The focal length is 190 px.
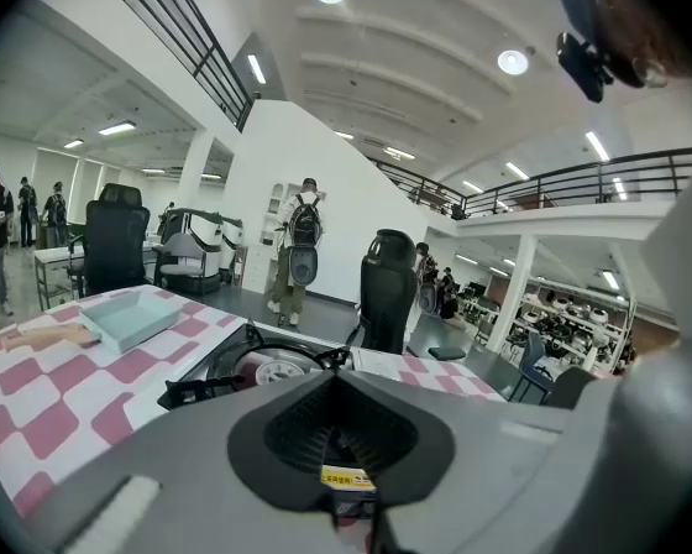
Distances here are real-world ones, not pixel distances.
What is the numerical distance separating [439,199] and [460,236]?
46.94 inches

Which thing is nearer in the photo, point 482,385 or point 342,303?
point 482,385

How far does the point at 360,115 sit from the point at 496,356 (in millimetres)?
7402

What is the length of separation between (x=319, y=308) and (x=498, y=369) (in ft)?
10.321

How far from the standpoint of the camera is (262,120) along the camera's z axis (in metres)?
2.703

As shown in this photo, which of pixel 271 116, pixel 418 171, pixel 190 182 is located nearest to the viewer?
pixel 190 182

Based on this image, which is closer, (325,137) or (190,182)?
(190,182)

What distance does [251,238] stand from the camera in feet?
9.758

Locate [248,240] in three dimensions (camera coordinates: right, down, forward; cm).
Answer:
(-168.8, -64.8, 297.3)

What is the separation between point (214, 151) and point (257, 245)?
7.304 feet

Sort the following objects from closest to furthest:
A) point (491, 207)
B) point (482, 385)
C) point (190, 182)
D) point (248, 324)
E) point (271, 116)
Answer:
point (248, 324), point (482, 385), point (190, 182), point (271, 116), point (491, 207)

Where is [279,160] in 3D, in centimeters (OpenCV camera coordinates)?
(-114.4, -208.3, 286.1)

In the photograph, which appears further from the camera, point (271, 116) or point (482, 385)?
point (271, 116)

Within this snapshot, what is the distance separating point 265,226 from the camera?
2997 mm

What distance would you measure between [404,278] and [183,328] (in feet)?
2.450

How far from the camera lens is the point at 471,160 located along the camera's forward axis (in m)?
4.526

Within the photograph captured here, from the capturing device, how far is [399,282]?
30.07 inches

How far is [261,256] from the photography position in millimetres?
2740

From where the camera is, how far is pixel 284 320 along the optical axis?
2160 mm

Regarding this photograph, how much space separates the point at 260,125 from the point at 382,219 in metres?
2.943

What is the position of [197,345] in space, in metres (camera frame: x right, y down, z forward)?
(-0.312, 0.145, 0.309)

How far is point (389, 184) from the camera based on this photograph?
3.225m

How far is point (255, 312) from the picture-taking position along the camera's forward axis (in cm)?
214.4
